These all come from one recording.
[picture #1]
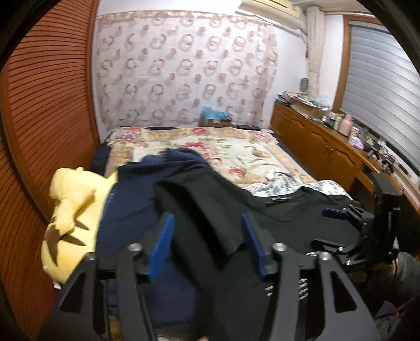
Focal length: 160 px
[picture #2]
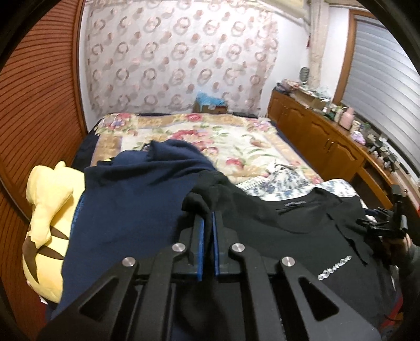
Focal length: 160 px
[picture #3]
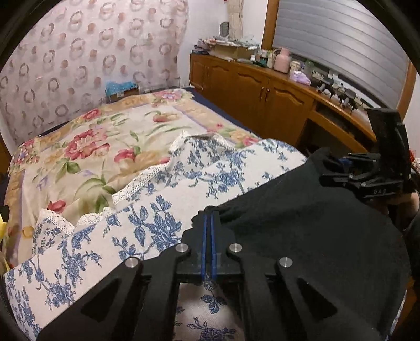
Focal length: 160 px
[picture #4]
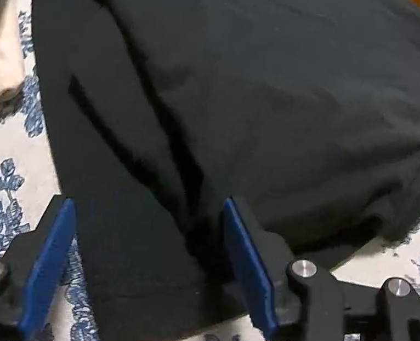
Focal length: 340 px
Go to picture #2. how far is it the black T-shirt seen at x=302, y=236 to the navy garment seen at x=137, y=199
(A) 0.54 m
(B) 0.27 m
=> (B)
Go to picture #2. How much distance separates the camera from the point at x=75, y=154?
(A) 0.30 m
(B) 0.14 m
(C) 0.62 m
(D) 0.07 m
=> (C)
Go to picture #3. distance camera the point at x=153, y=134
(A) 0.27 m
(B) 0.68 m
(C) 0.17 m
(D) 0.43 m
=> (B)
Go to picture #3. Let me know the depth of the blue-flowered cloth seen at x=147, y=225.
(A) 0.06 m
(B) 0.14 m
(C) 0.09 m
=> (B)
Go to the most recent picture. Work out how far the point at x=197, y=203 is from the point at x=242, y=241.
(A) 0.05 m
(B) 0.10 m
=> (A)
